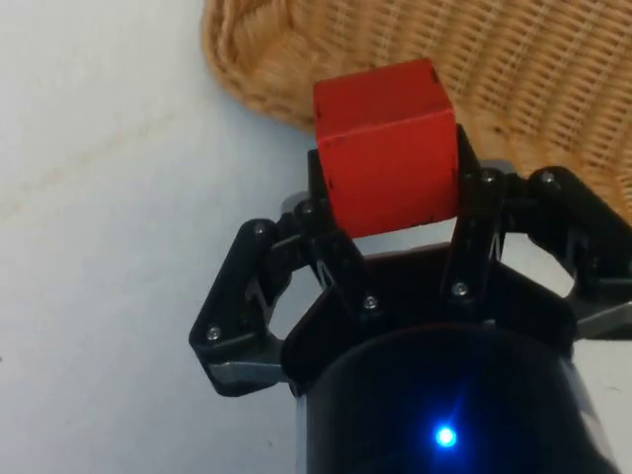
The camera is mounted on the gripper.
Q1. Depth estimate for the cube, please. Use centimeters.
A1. ~19.2 cm

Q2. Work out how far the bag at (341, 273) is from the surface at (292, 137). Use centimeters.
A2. No bag in view, so I can't say.

